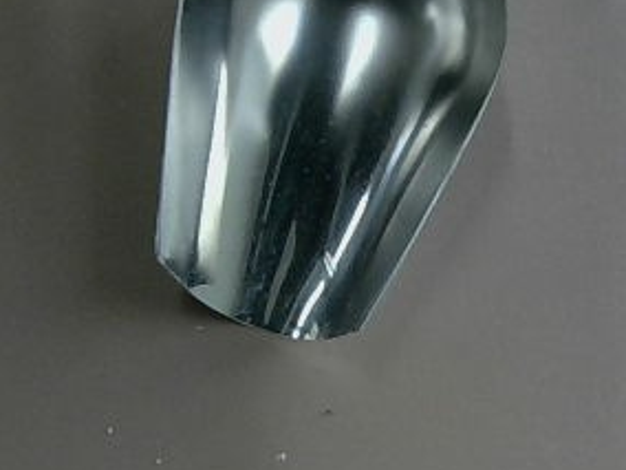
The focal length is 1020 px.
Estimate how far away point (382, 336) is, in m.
0.337
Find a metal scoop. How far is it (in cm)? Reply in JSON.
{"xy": [329, 98], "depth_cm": 31.5}
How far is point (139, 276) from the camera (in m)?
0.335
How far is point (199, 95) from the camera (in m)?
0.307
